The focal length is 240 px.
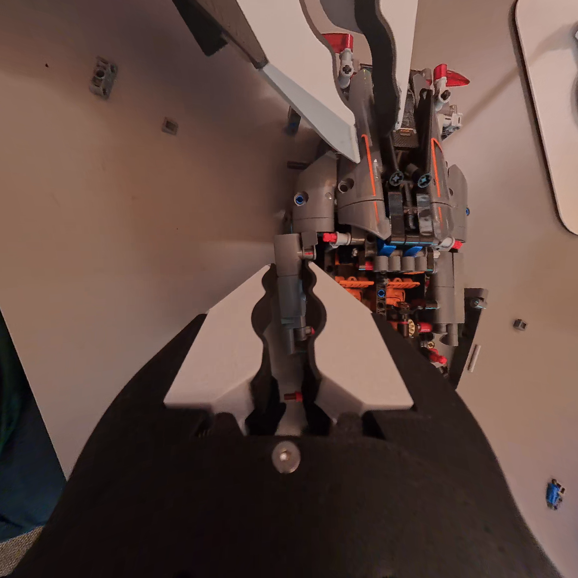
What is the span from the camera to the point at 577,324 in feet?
0.75

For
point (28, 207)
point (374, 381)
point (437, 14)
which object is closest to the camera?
point (374, 381)

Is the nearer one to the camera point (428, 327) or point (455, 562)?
point (455, 562)

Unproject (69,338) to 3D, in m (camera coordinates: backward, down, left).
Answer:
(-0.160, 0.033, 0.145)

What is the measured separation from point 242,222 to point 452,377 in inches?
8.29

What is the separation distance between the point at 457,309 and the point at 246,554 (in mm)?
170

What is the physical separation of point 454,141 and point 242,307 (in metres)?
0.23

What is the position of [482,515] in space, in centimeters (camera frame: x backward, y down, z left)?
(-4.2, 3.9, -3.4)

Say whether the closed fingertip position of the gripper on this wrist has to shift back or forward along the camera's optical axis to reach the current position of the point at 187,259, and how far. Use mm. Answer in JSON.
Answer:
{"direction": "forward", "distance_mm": 20}

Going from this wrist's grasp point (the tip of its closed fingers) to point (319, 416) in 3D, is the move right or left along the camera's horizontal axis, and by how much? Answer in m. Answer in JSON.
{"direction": "right", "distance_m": 0.023}

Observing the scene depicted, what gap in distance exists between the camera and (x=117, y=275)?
165 millimetres

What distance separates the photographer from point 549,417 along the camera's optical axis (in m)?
0.22

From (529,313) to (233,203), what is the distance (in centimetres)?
27.5

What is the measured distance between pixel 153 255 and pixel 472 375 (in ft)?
0.90

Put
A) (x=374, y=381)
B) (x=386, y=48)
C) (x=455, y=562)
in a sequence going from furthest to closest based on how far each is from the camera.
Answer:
(x=386, y=48) > (x=374, y=381) > (x=455, y=562)

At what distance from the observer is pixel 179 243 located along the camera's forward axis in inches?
6.75

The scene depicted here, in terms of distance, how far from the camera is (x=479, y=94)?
210mm

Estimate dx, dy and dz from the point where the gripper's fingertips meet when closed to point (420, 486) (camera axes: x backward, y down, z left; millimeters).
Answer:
(107, 52, -24)

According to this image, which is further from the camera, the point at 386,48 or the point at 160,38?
the point at 160,38

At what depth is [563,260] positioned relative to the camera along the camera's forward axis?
225 millimetres

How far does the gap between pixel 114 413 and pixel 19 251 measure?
168 millimetres

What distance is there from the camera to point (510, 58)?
21.4 centimetres

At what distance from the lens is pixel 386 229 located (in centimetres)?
12.8

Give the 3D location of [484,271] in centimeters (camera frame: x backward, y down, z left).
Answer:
(-21.2, -1.5, -17.1)

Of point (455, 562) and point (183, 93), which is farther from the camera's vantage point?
point (183, 93)

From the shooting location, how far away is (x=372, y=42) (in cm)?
10.5

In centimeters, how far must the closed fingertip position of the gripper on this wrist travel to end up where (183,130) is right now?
12.4
